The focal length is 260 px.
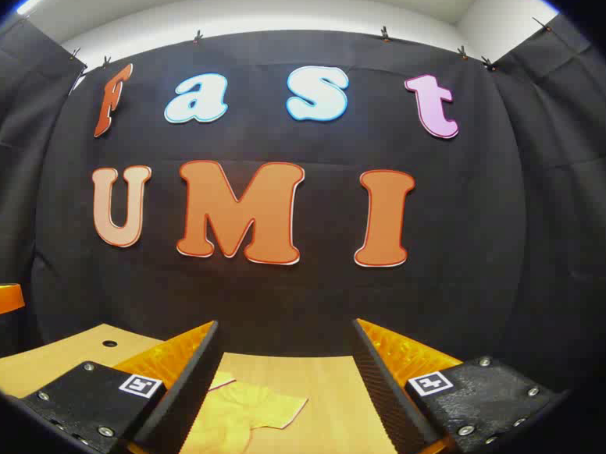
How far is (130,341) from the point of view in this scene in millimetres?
639

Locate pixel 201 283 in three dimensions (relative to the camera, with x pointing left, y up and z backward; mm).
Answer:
(301, -197, -689)

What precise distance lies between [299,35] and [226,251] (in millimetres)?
895

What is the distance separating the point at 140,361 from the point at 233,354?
757 mm

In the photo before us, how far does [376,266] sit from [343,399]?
0.428 m

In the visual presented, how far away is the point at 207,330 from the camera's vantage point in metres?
0.125

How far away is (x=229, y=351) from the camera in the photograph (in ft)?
2.330

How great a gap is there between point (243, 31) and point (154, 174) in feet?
2.390

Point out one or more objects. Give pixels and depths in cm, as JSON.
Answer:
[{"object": "light wooden desk", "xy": [328, 395], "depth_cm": 48.5}]

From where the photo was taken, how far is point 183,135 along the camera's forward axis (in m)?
0.661

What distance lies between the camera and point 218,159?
668mm

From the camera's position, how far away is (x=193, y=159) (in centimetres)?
66.6

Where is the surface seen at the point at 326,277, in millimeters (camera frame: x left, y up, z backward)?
(-69, -162, -695)

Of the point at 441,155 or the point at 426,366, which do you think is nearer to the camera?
the point at 426,366

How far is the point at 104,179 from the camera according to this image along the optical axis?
2.131 ft

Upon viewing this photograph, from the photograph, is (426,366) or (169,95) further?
(169,95)

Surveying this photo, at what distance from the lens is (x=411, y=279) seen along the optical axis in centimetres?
70.1
